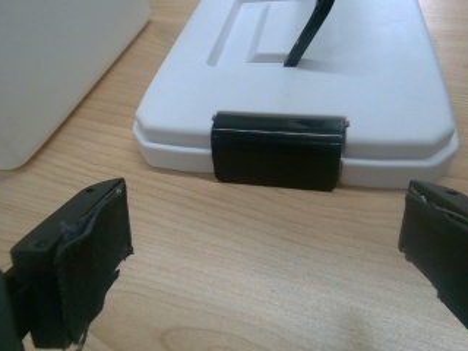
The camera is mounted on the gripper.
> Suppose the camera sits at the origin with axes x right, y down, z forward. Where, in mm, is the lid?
(69, -53, 180)
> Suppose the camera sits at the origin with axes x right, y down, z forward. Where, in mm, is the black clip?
(21, -13, 164)
